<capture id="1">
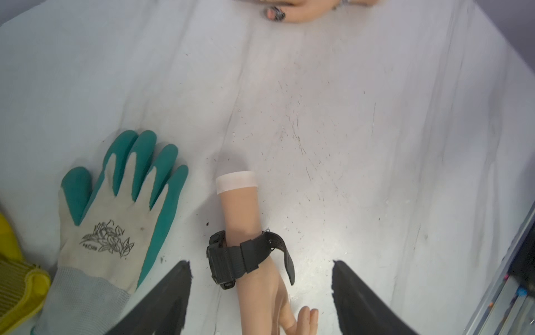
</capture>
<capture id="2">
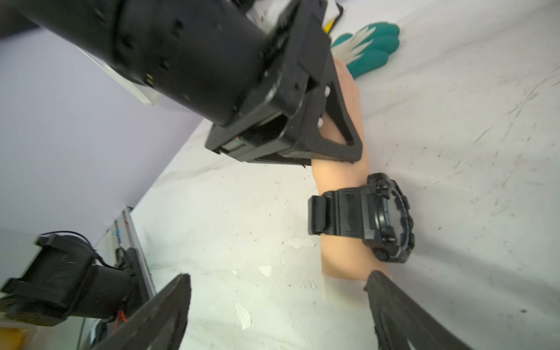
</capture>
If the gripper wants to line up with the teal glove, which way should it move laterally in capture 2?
right

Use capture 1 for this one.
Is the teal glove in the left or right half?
left

